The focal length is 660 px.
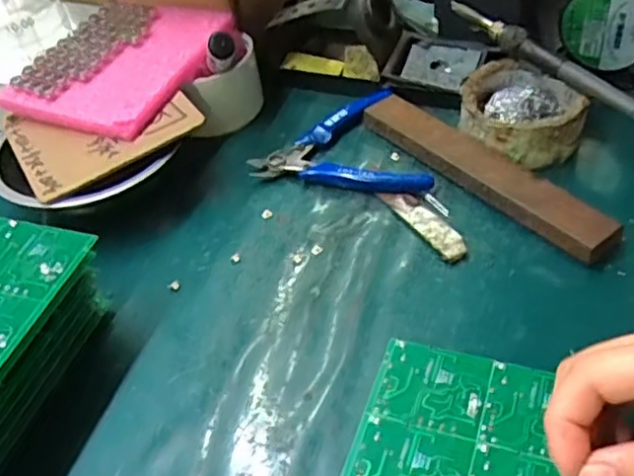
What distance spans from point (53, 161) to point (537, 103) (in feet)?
1.071

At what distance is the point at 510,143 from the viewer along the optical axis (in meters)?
0.430

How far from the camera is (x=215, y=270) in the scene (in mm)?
410

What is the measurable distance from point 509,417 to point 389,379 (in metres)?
0.059

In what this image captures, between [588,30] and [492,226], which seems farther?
[588,30]

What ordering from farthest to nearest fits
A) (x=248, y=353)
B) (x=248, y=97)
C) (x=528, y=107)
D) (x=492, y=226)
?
(x=248, y=97), (x=528, y=107), (x=492, y=226), (x=248, y=353)

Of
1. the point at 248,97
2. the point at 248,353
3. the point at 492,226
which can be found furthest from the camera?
the point at 248,97

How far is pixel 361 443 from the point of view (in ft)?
0.995

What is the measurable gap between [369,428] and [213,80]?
0.283 meters

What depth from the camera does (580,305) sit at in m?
0.347

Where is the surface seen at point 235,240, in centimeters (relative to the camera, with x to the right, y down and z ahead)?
(-5.2, 0.2, 42.8)

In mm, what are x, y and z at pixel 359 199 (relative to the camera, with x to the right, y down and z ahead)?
(28, -25, 441)

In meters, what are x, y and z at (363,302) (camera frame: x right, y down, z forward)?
(0.027, 0.037, 0.378)

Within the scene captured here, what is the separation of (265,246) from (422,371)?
14.1 centimetres

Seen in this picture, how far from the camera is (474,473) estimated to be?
28.7 centimetres

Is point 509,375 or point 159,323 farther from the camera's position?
point 159,323

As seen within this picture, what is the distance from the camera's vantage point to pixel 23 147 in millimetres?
454

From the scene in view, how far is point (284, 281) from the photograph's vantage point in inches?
15.55

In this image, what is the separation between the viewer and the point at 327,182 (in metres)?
0.448

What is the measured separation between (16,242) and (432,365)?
0.222m

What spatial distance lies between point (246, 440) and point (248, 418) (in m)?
0.013

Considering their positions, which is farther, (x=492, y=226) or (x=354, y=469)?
(x=492, y=226)

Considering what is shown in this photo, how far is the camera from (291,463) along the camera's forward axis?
311 mm
